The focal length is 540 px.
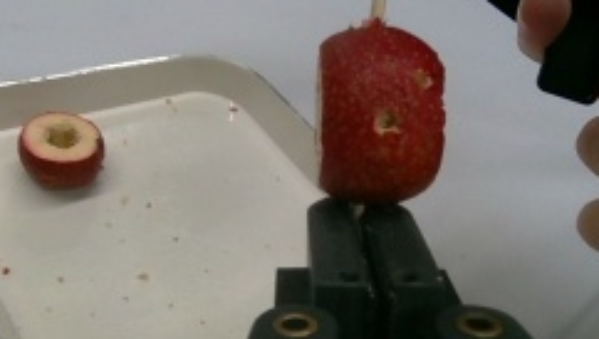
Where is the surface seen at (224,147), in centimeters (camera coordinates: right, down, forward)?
(-3.4, -1.0, 24.6)

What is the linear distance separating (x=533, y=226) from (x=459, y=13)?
0.246 metres

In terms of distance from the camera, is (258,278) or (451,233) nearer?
(258,278)

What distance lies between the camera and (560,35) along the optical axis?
13.9 cm

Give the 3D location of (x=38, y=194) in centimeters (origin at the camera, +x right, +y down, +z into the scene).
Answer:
(-9.5, 0.9, 19.5)

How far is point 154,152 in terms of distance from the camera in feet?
0.752

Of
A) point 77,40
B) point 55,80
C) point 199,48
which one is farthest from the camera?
point 199,48

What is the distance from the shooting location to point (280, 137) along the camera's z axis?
0.844ft

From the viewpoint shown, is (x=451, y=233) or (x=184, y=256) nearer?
(x=184, y=256)

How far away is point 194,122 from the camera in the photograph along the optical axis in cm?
25.2

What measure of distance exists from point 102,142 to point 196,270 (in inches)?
2.38

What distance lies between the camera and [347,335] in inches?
3.12

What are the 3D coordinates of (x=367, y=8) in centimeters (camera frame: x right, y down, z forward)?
(5.1, -12.1, 41.5)

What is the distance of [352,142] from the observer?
0.337 ft

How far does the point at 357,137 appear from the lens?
0.335 ft

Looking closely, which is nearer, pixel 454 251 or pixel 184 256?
pixel 184 256

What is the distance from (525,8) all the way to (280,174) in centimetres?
13.3

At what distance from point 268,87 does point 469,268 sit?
0.416 feet

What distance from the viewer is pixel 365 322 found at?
8.0cm

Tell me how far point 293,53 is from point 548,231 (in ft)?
0.583

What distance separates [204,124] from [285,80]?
7.2cm

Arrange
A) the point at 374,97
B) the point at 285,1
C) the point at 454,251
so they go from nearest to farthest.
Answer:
the point at 374,97 → the point at 454,251 → the point at 285,1

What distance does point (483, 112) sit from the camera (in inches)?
14.04
